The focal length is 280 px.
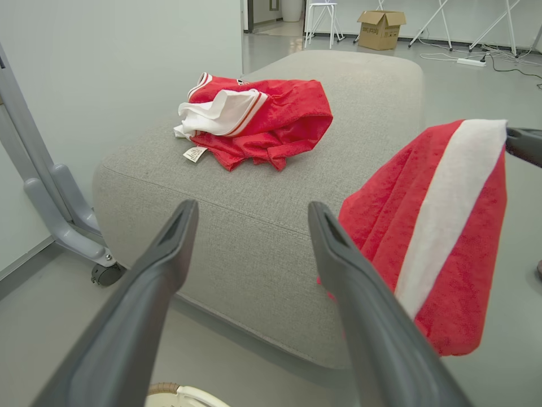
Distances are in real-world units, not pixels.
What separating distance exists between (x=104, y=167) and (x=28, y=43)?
13.19 inches

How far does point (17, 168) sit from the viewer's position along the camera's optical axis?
21.11 inches

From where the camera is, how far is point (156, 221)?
1.355 feet

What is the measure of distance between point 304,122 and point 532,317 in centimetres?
67.6

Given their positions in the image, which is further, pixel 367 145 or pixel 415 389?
pixel 367 145

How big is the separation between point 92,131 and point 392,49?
3294 mm

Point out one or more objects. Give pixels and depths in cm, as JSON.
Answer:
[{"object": "cardboard box", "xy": [380, 28], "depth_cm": 285.0}]

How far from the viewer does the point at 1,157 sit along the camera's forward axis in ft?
1.651

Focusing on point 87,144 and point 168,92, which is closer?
point 87,144

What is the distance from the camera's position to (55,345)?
51.9 centimetres

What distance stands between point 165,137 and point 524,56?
379.3cm

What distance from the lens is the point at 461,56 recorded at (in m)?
2.770

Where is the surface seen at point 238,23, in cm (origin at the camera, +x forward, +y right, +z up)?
(115.7, -13.8, 78.2)

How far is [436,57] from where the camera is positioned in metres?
2.752

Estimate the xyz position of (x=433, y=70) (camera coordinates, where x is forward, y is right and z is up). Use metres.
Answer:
(2.350, 1.347, 1.107)

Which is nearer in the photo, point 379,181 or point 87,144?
point 379,181

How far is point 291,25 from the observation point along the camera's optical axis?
4460 mm

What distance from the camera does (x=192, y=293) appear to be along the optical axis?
46.9 centimetres
